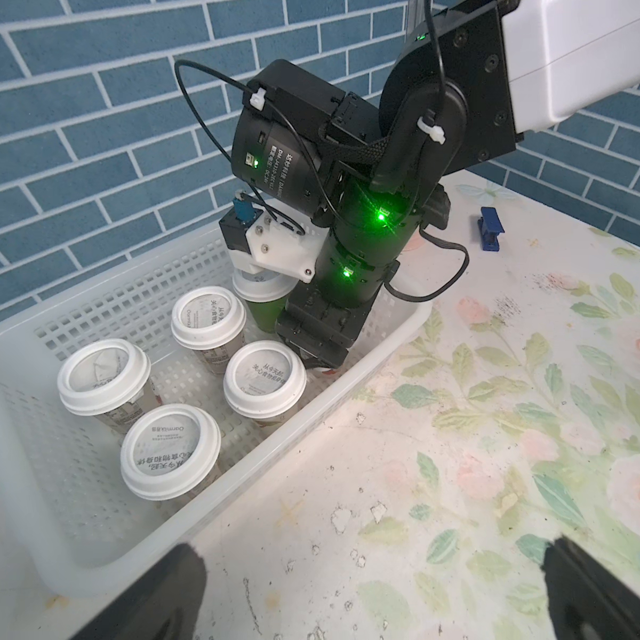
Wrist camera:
remaining end effector advance to the white basket @ x=93, y=534, in cm? -> roughly 10.6 cm
Test item: indicate whether the white basket @ x=93, y=534 is located left or right of the gripper. -> left
